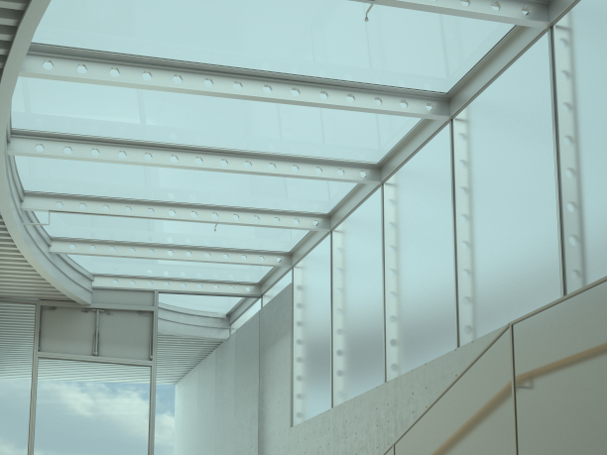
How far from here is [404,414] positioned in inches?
370

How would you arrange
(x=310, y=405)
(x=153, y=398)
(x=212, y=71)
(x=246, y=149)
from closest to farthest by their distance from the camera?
(x=212, y=71)
(x=246, y=149)
(x=310, y=405)
(x=153, y=398)

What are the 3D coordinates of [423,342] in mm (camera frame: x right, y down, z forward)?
(1320, 1258, 9340)

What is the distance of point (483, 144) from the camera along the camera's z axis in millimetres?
8848

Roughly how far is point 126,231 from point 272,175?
124 inches

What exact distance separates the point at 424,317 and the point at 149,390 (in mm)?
6450

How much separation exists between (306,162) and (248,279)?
490cm

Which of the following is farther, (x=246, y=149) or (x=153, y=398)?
(x=153, y=398)

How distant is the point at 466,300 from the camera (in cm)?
861

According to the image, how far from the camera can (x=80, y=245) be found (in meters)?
13.0

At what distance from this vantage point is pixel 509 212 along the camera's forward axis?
8.17 metres

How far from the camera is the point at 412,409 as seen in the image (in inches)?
364

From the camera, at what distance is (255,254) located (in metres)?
13.9

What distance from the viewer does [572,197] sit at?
730cm

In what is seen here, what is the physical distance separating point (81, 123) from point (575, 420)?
6850 mm

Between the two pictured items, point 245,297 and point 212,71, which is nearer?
point 212,71

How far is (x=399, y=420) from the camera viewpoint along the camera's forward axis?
31.1 feet

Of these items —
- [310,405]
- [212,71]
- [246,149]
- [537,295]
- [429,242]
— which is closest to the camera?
[537,295]

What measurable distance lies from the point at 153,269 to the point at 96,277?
3.38 ft

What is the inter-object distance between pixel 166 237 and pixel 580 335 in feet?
30.8

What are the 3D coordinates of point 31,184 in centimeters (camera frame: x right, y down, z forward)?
(-346, -53, 1096)

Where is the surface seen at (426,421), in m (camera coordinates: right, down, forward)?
(0.85, 1.31, 5.69)

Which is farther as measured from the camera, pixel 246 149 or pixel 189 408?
pixel 189 408
